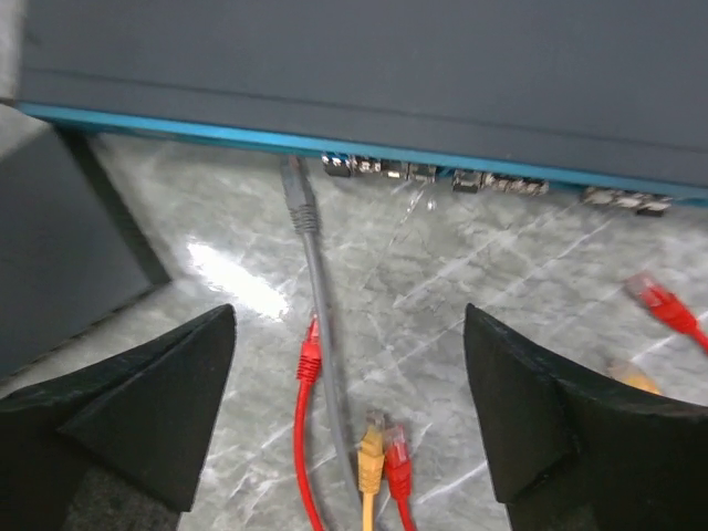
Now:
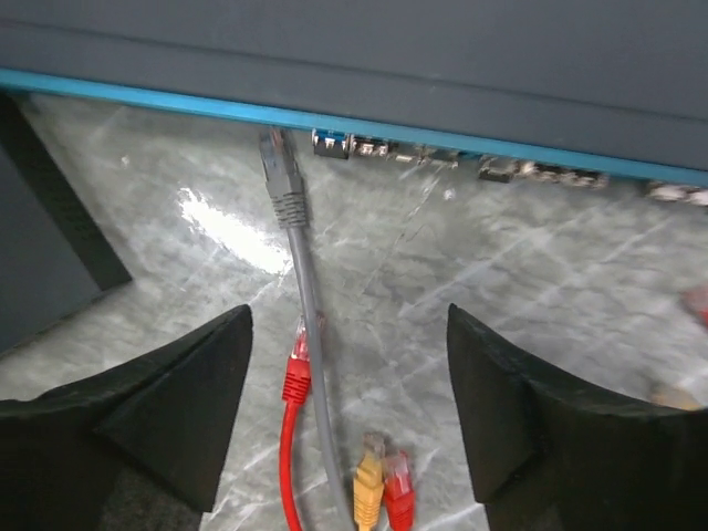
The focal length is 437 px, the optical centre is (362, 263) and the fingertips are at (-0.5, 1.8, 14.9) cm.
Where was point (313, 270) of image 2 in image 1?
[322, 269]
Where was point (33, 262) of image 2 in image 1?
[95, 262]
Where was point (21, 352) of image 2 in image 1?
[74, 344]
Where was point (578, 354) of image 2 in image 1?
[545, 336]
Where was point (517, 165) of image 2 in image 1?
[481, 178]
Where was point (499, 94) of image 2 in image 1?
[462, 123]
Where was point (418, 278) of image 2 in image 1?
[408, 274]
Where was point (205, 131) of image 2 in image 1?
[236, 158]
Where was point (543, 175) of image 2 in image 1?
[499, 183]
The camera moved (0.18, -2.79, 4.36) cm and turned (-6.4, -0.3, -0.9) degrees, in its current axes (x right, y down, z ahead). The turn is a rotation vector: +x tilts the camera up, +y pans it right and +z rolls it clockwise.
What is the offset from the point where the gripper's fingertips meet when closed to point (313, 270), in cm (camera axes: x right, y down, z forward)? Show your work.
Same point in image 1: (322, 269)
Lens distortion: small
Corrected for the turn = (322, 269) rotated by (6.4, 0.3, 0.9) degrees = (324, 219)
Parallax in y = 219 − 270 = -51 px
Pixels from centre = 219 − 263 = -44 px
Depth = (focal length × move down − pixels from centre × move ahead) / parallax = (437 × (-2.79) − (-44) × 4.36) / (-51) = (-1219.23 − (-191.84)) / (-51) = -1027.39 / (-51) = 20.1 cm
Right of the camera = (x − centre x) × depth / focal length = (313 − 362) × 20.1 / 437 = -2.3 cm
Down from the camera = (y − centre y) × depth / focal length = (270 − 263) × 20.1 / 437 = 0.3 cm
From the fingertips = (right, down, depth) − fingertips = (-2.3, 0.3, 20.1) − (-0.5, 1.8, 14.9) = (-1.8, -1.5, 5.2) cm
If I closed now, would that point be between the fingertips? no
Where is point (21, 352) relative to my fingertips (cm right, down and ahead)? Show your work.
Same point in image 1: (74, 344)
Lens distortion: small
Corrected for the turn = (74, 344) rotated by (6.4, 0.3, 0.9) degrees = (80, 290)
Parallax in y = 290 − 352 = -62 px
Pixels from centre = 290 − 263 = 27 px
Depth = (focal length × move down − pixels from centre × move ahead) / parallax = (437 × (-2.79) − 27 × 4.36) / (-62) = (-1219.23 − 117.72) / (-62) = -1336.95 / (-62) = 21.6 cm
Right of the camera ≈ -17.1 cm
Down from the camera ≈ 4.5 cm
From the fingertips = (right, down, depth) − fingertips = (-17.1, 4.5, 21.6) − (-0.5, 1.8, 14.9) = (-16.6, 2.7, 6.7) cm
If I closed now, would that point be between the fingertips? no
